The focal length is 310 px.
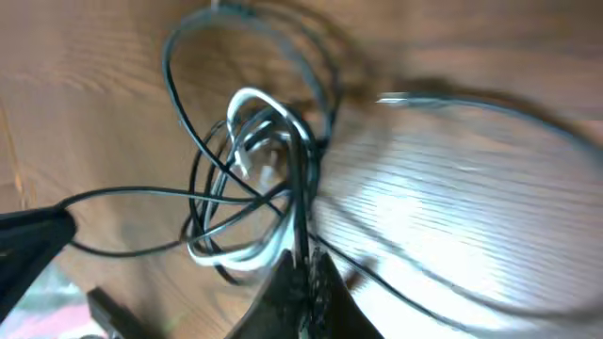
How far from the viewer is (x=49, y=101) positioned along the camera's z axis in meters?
0.515

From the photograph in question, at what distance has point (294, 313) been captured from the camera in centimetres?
6.1

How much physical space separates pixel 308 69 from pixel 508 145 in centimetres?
12.9

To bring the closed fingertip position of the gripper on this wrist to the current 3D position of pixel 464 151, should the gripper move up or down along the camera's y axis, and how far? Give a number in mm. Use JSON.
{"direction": "up", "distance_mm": 44}

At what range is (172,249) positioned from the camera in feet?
1.261

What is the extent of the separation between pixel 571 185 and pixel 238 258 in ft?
0.863

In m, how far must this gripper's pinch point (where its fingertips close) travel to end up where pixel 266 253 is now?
0.195

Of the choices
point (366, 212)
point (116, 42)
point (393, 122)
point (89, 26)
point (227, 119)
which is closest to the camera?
point (393, 122)

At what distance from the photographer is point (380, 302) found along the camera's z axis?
22.4 centimetres

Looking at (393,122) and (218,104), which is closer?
(393,122)

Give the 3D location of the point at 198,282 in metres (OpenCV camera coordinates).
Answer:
(-0.121, 0.137, 0.368)

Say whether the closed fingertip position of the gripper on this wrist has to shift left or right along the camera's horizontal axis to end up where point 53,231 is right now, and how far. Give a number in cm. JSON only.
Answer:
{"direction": "left", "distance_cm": 15.4}

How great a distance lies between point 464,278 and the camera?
0.603 ft

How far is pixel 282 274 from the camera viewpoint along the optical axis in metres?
0.077

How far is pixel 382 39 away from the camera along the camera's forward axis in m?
0.180

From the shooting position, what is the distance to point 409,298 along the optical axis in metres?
0.209

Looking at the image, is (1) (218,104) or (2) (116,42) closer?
(1) (218,104)

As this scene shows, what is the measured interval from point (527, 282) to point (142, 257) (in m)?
0.453

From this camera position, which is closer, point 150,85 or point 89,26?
point 150,85

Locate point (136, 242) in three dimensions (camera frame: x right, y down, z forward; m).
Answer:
(-0.237, 0.109, 0.444)

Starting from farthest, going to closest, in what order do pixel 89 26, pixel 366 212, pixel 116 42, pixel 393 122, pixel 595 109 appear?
pixel 89 26, pixel 116 42, pixel 366 212, pixel 393 122, pixel 595 109

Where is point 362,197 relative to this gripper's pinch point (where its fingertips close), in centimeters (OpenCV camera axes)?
(4.4, -1.5, 11.7)

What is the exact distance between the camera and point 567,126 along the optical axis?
14.1 centimetres

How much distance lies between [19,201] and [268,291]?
975mm

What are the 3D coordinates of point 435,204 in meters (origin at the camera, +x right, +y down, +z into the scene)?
(0.083, 0.022, 0.184)

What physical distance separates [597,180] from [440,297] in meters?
0.106

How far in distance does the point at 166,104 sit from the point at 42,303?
0.909 meters
